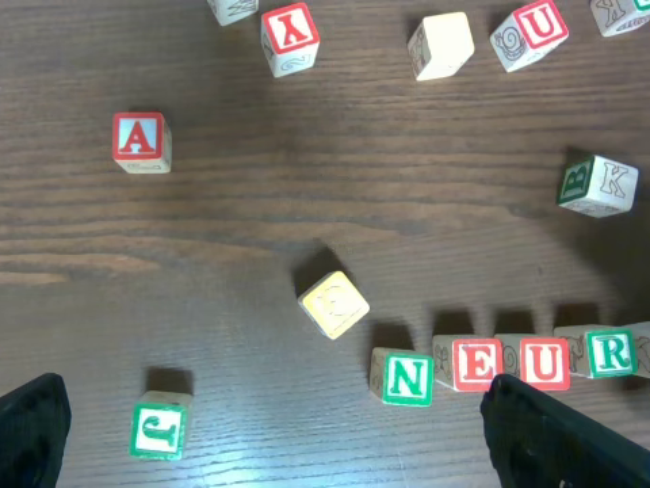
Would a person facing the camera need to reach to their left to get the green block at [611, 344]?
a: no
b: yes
b: yes

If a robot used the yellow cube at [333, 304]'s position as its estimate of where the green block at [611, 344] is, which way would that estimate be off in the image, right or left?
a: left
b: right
a: left

